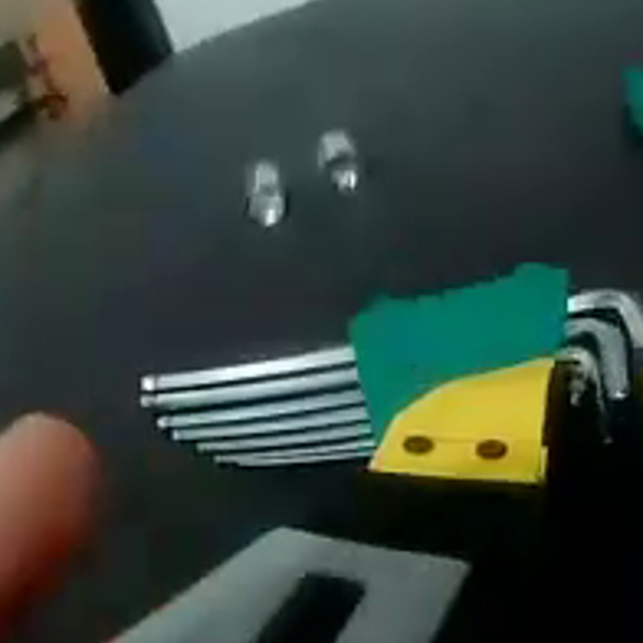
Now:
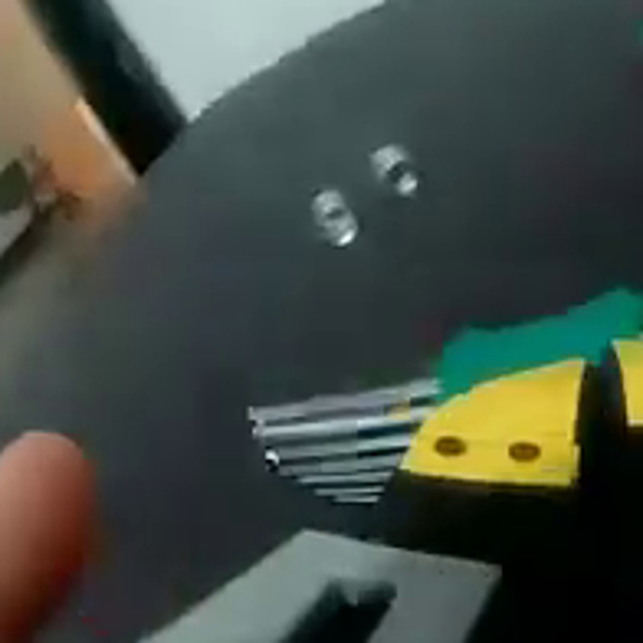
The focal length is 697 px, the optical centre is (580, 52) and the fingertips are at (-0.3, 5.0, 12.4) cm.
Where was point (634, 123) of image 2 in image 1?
[597, 169]
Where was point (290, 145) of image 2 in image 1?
[245, 109]
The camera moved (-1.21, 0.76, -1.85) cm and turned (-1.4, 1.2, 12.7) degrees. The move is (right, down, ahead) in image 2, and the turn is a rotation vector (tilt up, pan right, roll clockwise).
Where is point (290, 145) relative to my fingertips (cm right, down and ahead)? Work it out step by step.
Match in image 1: (245, 109)
Lens distortion: too large to triangulate
Depth ≈ 34.3 cm
Right of the camera ≈ -15.3 cm
Down from the camera ≈ 4.9 cm
Offset = (right, down, depth) - fingertips = (-15.3, 4.9, 34.3) - (-0.3, 5.0, 12.4) = (-15.0, -0.1, 21.9) cm
Between the fingers? no
